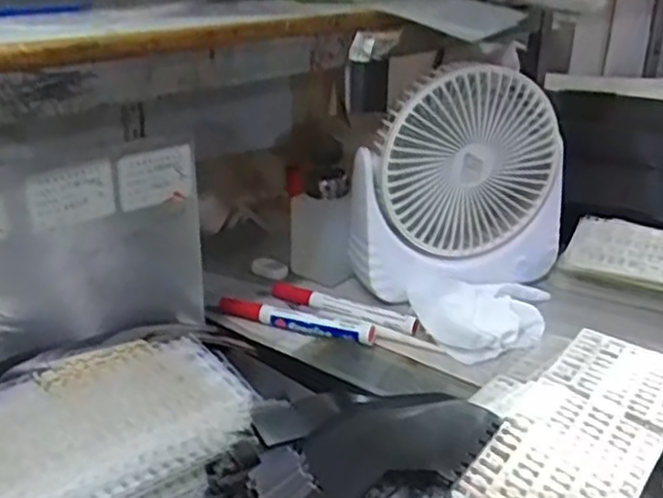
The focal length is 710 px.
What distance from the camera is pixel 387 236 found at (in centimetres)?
61.0

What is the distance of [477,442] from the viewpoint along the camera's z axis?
0.392 metres

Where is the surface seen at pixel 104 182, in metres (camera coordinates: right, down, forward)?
(-0.154, -0.045, 0.482)

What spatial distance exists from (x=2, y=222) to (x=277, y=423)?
22.0 cm

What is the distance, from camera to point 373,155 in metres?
0.592

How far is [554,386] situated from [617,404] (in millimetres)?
41

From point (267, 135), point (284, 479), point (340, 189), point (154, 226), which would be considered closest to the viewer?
point (284, 479)

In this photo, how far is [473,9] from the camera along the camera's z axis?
60.3 cm

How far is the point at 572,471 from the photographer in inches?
15.10

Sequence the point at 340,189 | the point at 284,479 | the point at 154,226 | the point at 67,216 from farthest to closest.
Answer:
the point at 340,189, the point at 154,226, the point at 67,216, the point at 284,479

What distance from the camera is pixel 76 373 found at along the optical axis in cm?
43.6

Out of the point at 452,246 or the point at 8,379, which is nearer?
the point at 8,379

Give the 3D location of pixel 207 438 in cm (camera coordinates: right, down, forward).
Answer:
(-7.1, 10.9, 40.9)

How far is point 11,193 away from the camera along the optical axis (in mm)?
440

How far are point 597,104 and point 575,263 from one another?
25.8 cm

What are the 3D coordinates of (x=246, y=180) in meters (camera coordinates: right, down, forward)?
(-0.104, -0.084, 0.876)

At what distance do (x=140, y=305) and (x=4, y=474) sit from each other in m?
0.186

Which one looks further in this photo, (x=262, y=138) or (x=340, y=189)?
(x=262, y=138)

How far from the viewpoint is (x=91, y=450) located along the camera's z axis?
0.384 m

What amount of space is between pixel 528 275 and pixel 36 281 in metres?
0.429

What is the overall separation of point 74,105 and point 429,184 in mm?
336

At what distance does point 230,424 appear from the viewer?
16.46 inches
